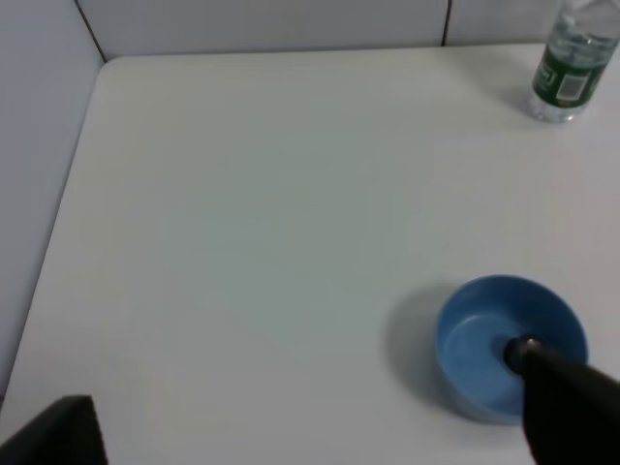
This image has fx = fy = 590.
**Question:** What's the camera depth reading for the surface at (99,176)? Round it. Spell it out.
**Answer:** sixty-two centimetres

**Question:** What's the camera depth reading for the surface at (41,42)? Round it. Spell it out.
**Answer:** sixty-one centimetres

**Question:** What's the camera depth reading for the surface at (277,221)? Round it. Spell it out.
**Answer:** fifty-eight centimetres

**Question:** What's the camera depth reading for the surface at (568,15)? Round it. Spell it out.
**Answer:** fifty-five centimetres

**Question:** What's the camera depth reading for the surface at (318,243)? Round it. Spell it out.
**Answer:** fifty-six centimetres

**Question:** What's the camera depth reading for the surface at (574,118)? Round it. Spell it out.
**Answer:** sixty-two centimetres

